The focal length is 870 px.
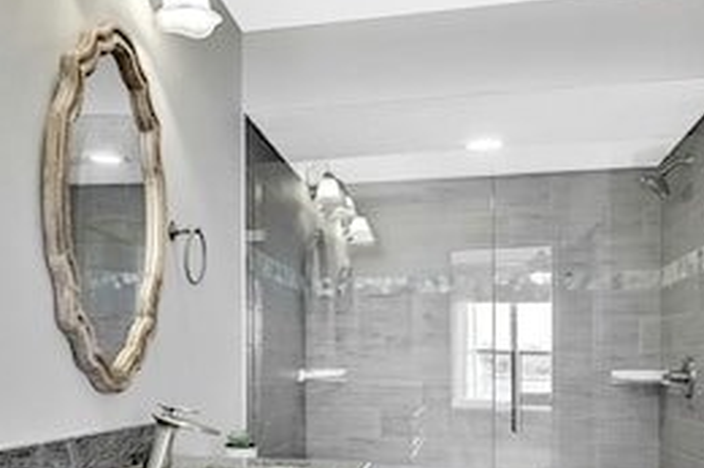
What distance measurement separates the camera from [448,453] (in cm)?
427

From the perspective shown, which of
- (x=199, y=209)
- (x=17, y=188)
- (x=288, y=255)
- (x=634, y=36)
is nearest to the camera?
(x=17, y=188)

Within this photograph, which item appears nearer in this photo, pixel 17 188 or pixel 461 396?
pixel 17 188

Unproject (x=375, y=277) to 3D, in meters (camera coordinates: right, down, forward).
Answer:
(0.09, 0.22, 4.42)

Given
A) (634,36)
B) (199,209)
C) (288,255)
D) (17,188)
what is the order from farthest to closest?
(288,255) → (634,36) → (199,209) → (17,188)

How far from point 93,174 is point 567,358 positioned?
2883 mm

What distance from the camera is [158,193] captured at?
2426mm

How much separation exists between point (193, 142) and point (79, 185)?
0.96 m

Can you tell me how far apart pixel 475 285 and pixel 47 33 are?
114 inches

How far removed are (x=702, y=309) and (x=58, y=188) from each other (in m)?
2.74

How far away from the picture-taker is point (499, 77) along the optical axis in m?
3.42

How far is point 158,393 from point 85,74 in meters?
0.89

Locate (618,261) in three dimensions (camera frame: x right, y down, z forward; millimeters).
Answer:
(1155, 145, 4287)

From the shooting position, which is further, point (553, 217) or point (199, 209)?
point (553, 217)

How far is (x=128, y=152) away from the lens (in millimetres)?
2243

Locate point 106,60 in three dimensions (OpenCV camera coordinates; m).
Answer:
(-0.60, -0.43, 2.14)

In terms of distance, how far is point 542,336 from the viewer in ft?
14.2

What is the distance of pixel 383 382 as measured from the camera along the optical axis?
4.36 meters

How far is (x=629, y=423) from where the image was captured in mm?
4241

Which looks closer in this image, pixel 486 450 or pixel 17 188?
pixel 17 188

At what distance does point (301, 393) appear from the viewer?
421cm

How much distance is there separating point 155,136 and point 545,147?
2.09 meters

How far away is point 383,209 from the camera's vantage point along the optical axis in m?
4.42
